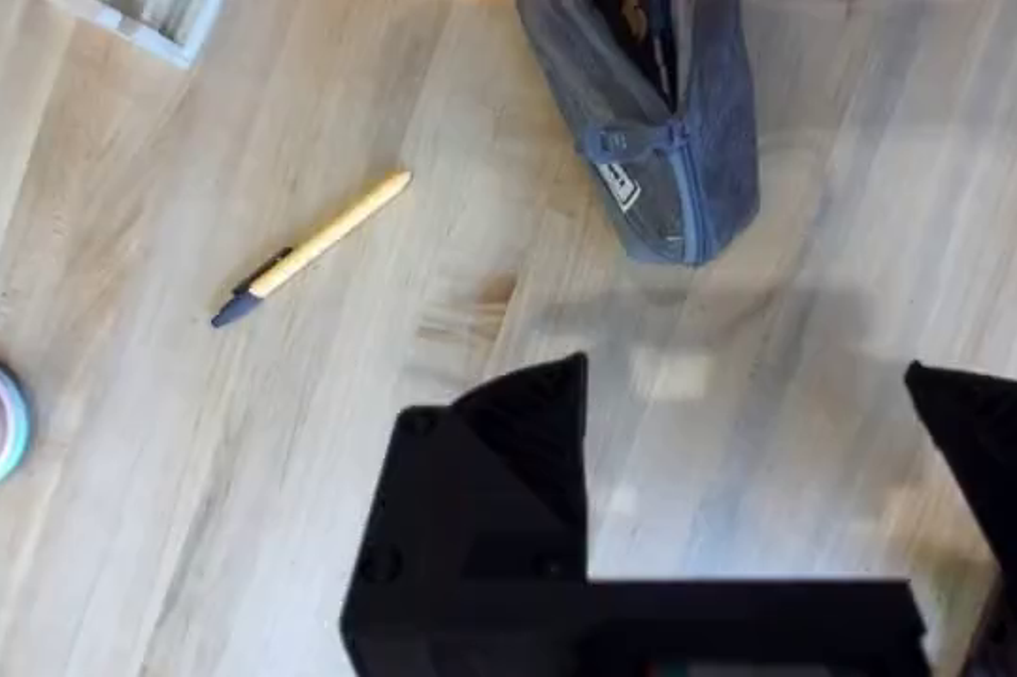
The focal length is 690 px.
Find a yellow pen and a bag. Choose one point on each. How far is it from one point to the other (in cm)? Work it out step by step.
Yellow pen: at (291, 259), depth ≈ 40.0 cm
Bag: at (640, 55), depth ≈ 31.3 cm
Offset in the image plane ≈ 21.3 cm
Depth offset = 40.0 − 31.3 = 8.7 cm
Total distance = √(offset in the image plane² + depth offset²) = √(21.3² + 8.7²) = 23.0 cm
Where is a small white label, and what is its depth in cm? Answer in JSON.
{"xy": [623, 187], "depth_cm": 33.4}
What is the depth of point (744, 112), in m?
0.33
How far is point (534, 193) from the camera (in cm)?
38.9
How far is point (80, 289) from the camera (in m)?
0.43
